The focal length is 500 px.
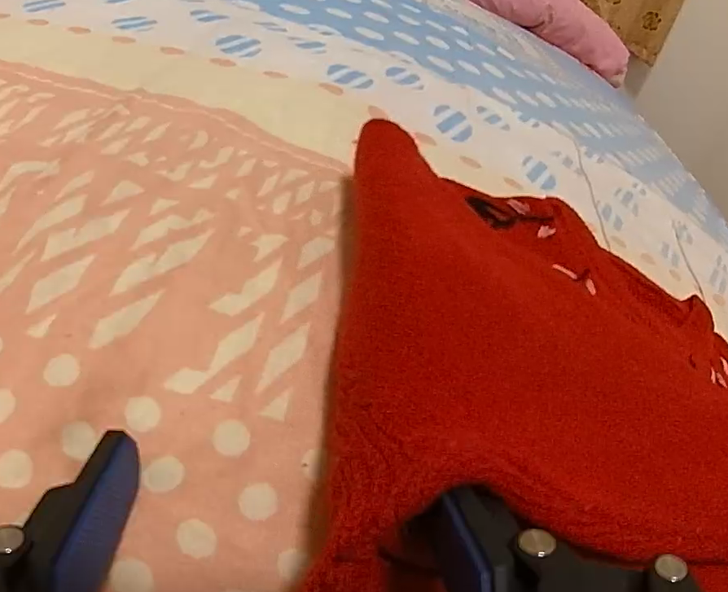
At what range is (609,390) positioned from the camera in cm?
14.3

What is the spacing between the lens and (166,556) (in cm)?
7.9

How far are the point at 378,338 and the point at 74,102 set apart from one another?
0.155 meters

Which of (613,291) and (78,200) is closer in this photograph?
(78,200)

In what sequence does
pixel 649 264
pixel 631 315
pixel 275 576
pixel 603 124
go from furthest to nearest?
1. pixel 603 124
2. pixel 649 264
3. pixel 631 315
4. pixel 275 576

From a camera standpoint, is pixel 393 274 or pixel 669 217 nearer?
pixel 393 274

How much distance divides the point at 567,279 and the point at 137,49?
9.12 inches

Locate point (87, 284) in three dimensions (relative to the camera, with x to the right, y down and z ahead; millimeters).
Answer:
(-69, -3, 112)

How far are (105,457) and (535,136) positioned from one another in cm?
34.4

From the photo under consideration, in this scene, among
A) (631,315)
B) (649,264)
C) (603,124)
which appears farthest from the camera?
(603,124)

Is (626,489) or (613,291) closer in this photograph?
(626,489)

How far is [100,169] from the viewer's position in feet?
0.470

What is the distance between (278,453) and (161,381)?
1.22 inches

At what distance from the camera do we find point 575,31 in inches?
36.82

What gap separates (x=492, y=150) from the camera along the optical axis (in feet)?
0.920

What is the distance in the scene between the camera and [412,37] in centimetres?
42.1

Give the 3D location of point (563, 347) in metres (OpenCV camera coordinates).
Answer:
(0.063, 0.015, 0.145)

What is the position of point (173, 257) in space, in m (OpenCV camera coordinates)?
(-0.052, -0.011, 0.130)

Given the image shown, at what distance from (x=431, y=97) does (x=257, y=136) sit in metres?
0.151

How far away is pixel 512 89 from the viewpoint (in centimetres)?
42.9

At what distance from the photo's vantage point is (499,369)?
123 millimetres

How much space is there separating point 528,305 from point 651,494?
72mm

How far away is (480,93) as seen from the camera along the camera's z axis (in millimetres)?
365
